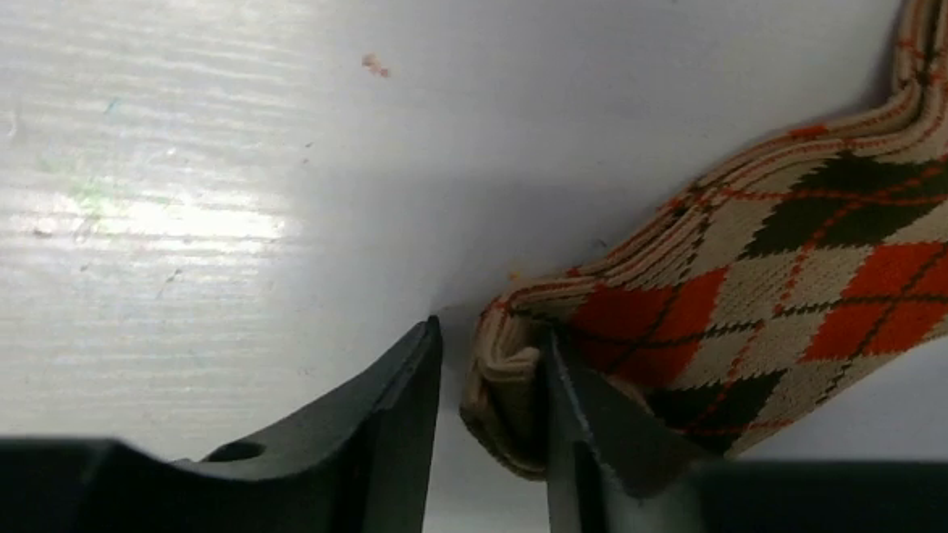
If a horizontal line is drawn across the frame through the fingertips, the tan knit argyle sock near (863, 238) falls above it.
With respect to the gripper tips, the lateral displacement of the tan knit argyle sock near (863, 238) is 9cm to the right.
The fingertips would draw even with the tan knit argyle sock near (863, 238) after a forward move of 2cm.
